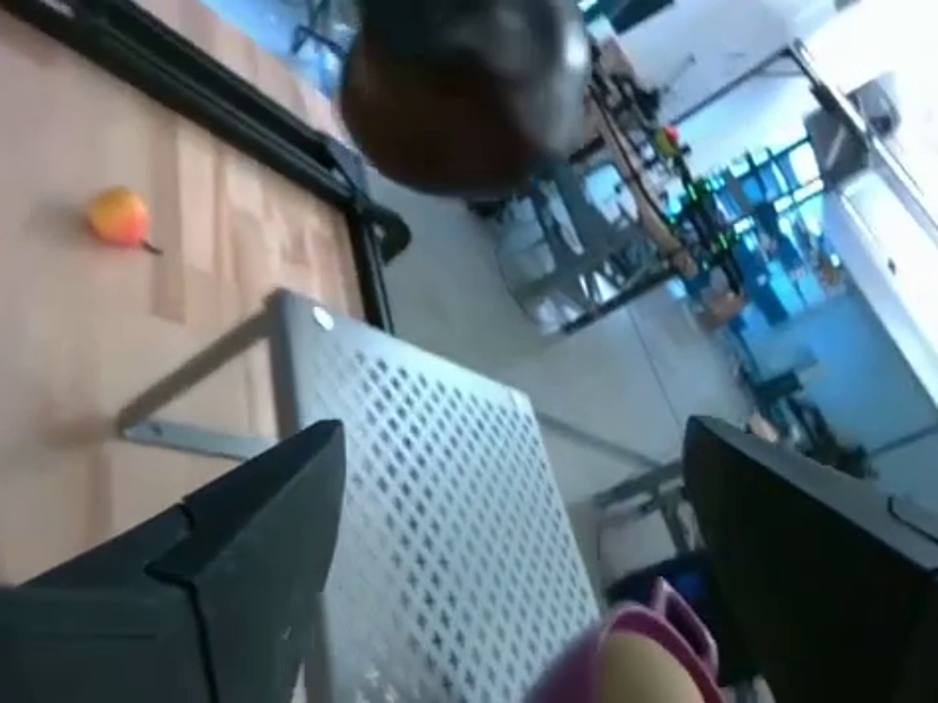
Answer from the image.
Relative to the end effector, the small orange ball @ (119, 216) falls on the left.
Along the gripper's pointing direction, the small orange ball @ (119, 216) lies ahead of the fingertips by 11 inches.
